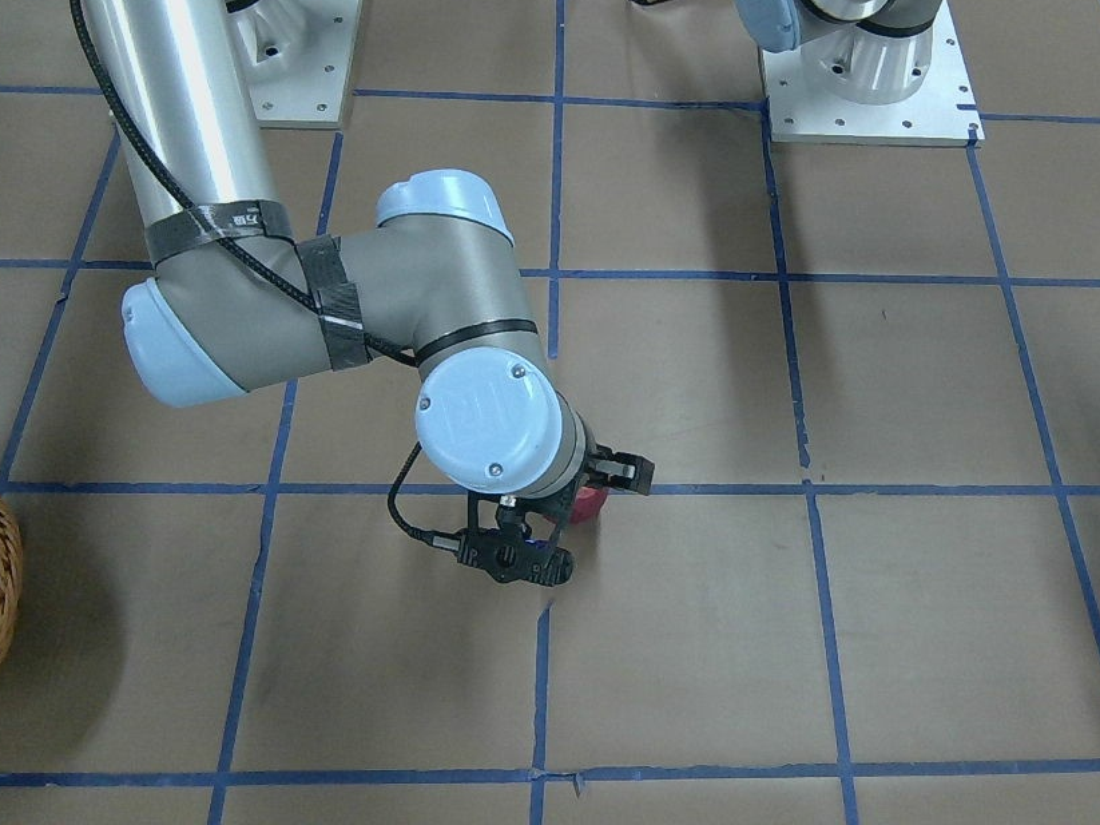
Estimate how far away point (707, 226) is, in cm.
100.8
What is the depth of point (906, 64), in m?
1.069
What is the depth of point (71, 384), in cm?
88.2
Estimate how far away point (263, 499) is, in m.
0.833
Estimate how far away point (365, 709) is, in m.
0.751
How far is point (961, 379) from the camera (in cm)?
93.6
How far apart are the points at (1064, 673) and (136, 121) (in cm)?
81.0
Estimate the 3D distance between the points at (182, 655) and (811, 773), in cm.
52.2
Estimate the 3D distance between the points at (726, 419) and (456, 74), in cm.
53.2
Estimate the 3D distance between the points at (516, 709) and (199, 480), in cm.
35.3
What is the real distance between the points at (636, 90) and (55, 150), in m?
0.653
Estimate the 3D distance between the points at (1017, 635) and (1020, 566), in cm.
6.3
